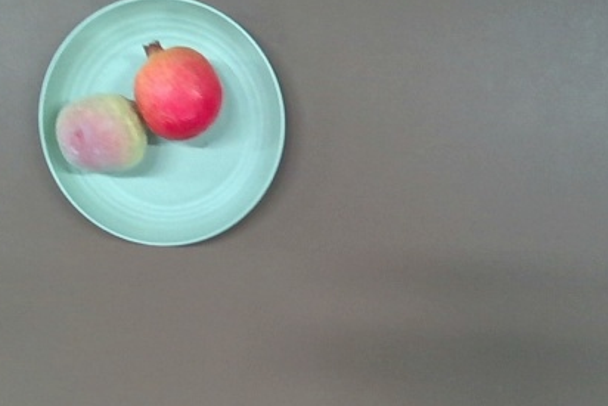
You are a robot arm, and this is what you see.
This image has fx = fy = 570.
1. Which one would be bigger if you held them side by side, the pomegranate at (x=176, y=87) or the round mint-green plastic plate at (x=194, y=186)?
round mint-green plastic plate
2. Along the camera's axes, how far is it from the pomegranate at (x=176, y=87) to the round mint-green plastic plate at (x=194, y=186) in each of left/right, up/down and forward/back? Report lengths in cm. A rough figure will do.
1 right; 7 down; 8 forward
